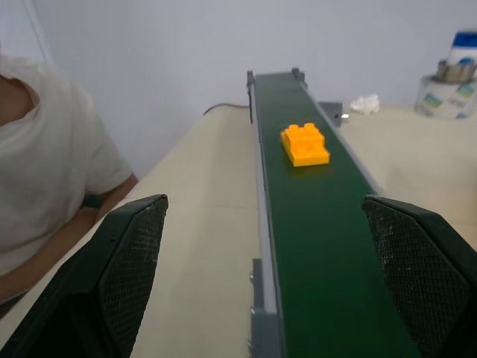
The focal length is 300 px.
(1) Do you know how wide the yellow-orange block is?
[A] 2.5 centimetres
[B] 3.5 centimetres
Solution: B
